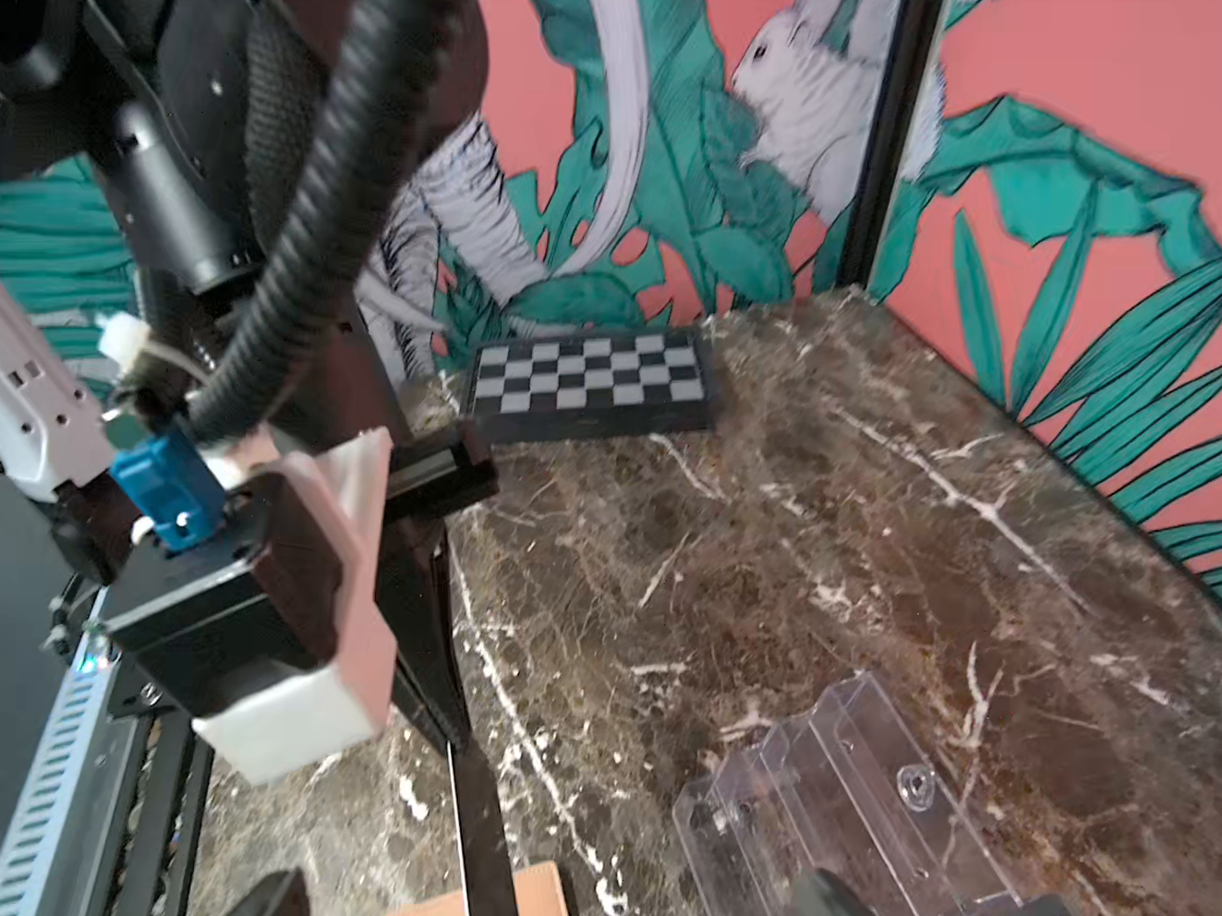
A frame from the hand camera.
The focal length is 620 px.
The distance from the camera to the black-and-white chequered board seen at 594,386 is 60.9 centimeters.
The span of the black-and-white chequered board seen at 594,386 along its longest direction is 23.5 centimeters.
